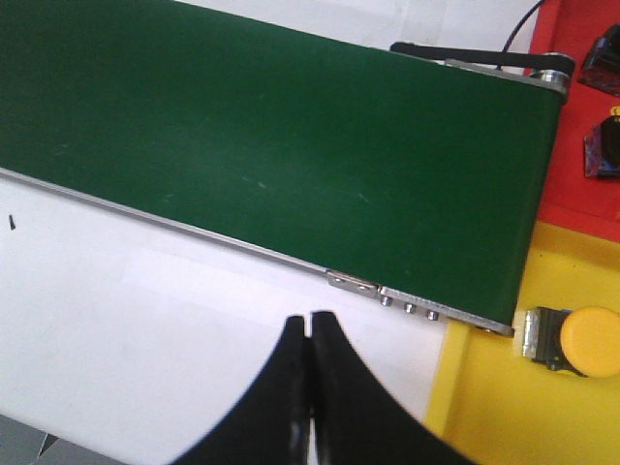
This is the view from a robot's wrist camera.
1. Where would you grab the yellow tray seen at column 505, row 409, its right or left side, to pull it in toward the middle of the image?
Left.
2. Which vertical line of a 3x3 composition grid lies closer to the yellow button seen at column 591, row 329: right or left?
Right.
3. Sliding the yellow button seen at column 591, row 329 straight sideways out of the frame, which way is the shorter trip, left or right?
Right.
